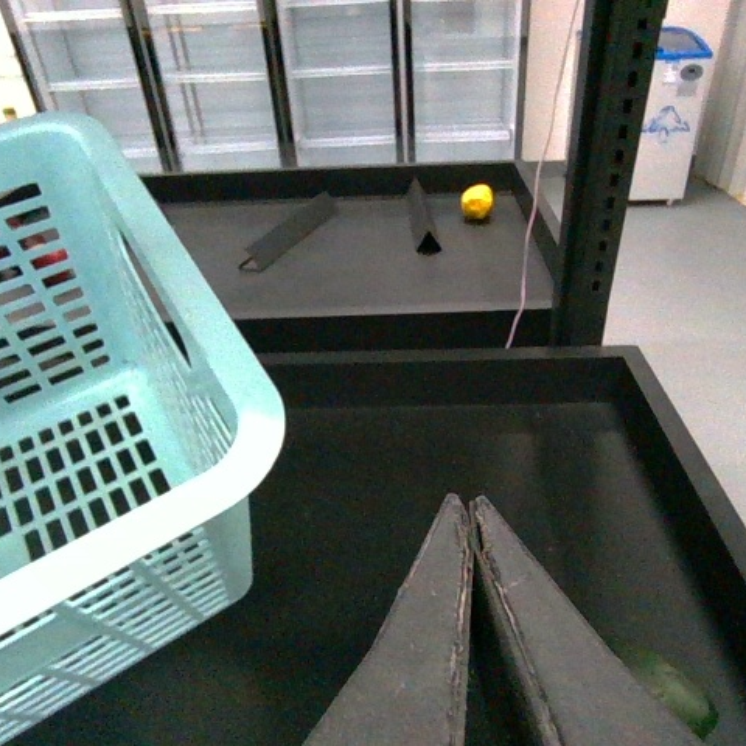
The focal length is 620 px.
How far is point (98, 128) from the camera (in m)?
0.35
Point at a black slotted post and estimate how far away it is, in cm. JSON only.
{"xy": [600, 171], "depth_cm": 65.7}
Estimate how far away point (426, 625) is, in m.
0.07
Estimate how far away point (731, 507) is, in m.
0.56
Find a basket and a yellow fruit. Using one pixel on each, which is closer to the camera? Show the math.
Basket: at (104, 390), depth ≈ 44.8 cm
Yellow fruit: at (477, 201), depth ≈ 126.7 cm
Comparison: 44.8 < 126.7
Closer to the camera: basket
